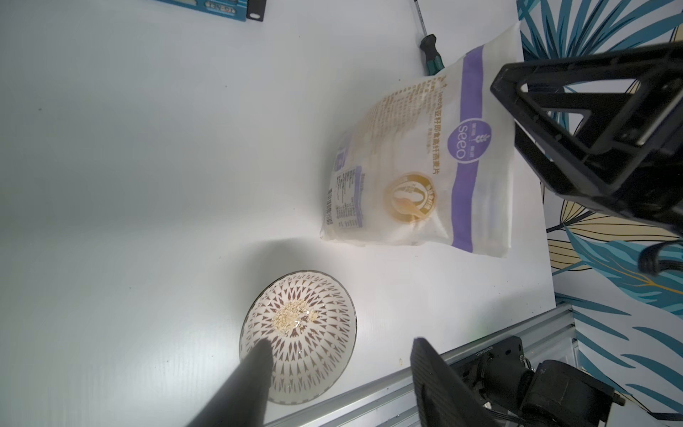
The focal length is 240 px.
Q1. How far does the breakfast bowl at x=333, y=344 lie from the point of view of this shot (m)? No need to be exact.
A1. 0.26 m.

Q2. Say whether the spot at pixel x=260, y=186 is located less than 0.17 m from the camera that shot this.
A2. No.

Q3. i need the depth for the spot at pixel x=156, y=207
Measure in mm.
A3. 237 mm.

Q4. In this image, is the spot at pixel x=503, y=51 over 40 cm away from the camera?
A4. No.

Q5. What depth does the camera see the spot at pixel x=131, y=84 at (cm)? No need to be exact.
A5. 24 cm.

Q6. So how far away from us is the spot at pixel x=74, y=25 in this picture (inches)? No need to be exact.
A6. 9 in.

